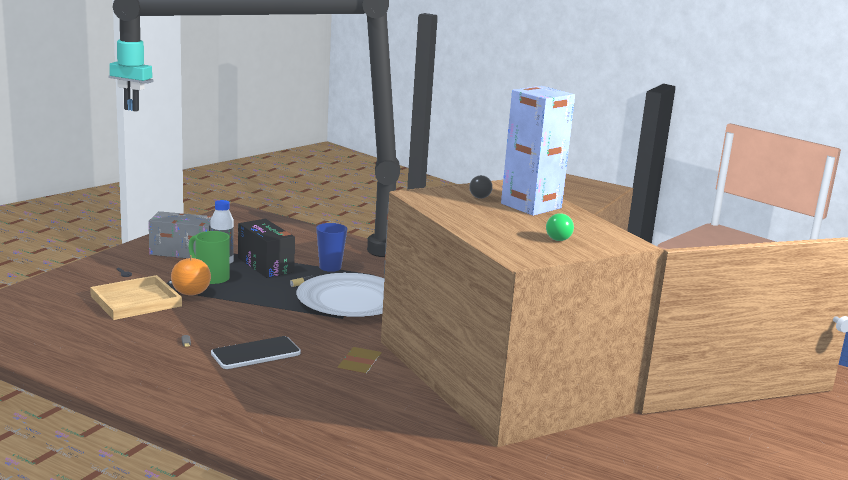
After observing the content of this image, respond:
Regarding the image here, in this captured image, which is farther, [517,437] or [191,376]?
[191,376]

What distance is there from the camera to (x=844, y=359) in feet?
8.460

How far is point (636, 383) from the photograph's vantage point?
165.4 cm

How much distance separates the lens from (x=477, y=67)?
5465 millimetres

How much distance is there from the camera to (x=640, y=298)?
1592 mm

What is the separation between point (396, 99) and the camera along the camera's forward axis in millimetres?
5923

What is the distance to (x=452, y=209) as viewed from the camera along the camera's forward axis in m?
1.694

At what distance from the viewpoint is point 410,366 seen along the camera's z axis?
1765mm

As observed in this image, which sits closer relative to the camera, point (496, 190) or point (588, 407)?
point (588, 407)

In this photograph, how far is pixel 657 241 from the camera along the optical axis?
4.941 metres

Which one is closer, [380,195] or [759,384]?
[759,384]

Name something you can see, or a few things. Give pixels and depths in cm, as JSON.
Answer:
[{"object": "card", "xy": [359, 360], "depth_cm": 178.3}, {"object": "plate", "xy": [344, 294], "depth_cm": 203.5}]

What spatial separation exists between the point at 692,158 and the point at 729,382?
124.35 inches

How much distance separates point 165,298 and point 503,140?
366.1cm

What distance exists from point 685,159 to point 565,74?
0.762 m

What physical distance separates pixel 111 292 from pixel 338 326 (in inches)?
17.78

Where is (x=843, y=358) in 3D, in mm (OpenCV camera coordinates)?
(1055, 298, 2579)

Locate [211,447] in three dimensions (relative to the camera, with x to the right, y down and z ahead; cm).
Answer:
(-31.0, 30.3, 149.6)
